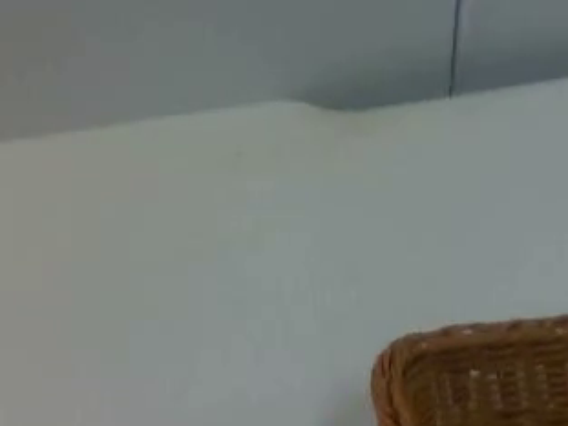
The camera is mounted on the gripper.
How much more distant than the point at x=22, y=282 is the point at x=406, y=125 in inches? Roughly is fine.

5 inches

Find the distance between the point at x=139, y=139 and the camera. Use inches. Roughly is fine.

32 inches

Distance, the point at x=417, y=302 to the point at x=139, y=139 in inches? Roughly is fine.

10 inches

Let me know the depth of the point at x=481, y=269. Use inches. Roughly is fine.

27 inches

